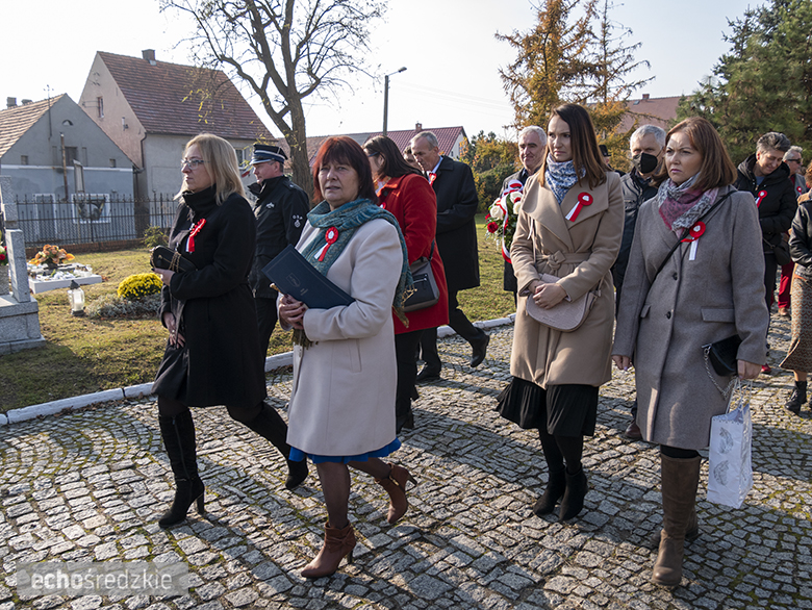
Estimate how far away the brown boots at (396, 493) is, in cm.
308.0
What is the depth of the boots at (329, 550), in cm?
265.5
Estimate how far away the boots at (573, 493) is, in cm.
314.0
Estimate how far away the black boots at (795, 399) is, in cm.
448.6
